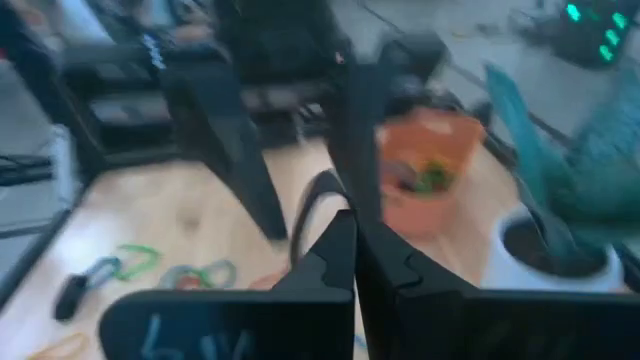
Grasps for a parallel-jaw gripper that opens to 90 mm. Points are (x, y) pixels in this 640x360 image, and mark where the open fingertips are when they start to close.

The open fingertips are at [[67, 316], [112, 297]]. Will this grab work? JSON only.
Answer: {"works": false, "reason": "finger_hits_object"}

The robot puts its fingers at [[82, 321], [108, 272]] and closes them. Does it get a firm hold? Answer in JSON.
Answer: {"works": false, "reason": "misses"}

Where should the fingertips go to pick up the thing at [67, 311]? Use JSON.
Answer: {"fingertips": [[55, 295], [96, 300]]}

